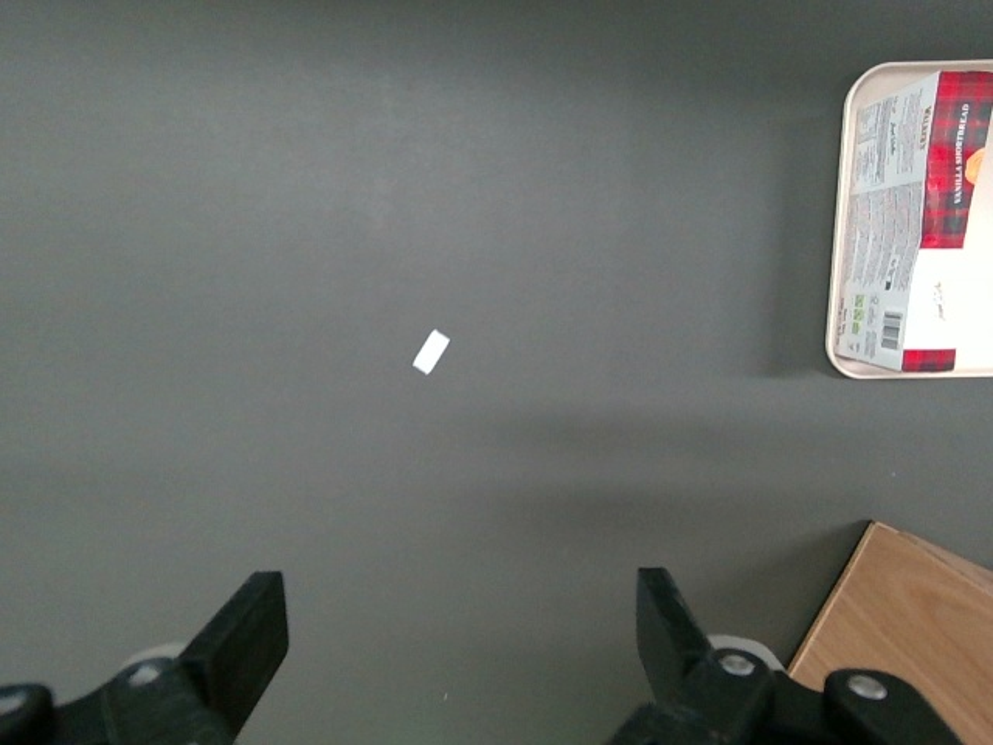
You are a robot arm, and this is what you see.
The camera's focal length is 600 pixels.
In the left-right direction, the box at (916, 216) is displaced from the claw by 0.316 m to the right.
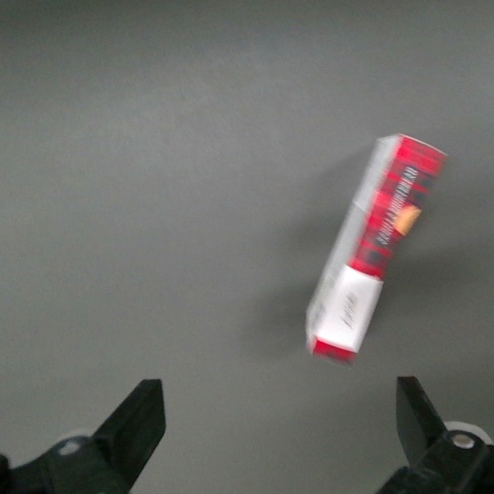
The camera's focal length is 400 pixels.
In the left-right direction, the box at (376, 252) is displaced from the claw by 0.074 m to the right.
